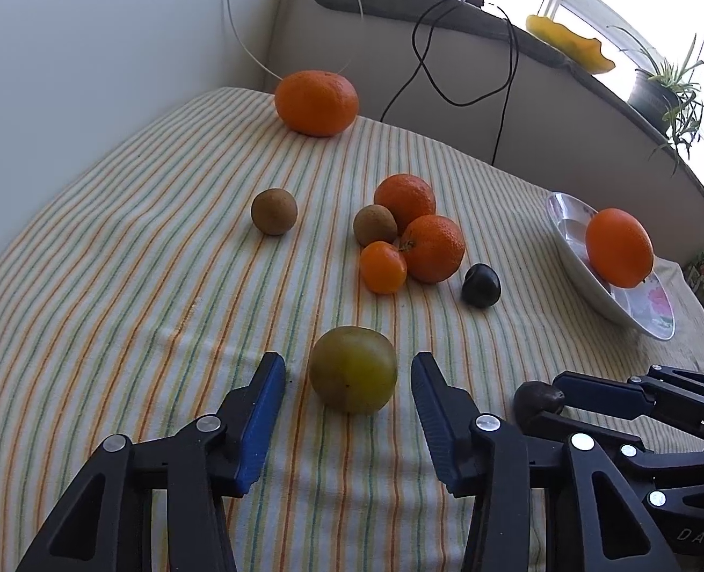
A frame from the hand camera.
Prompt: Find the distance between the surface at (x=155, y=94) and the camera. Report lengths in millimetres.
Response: I'd say 211 millimetres.

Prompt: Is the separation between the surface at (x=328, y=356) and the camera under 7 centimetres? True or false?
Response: false

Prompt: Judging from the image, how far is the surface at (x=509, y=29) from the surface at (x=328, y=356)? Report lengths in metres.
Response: Roughly 0.532 metres in a straight line.

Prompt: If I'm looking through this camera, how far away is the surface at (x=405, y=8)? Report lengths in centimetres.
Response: 34.8 centimetres or so.

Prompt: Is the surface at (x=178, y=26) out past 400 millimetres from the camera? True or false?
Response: false

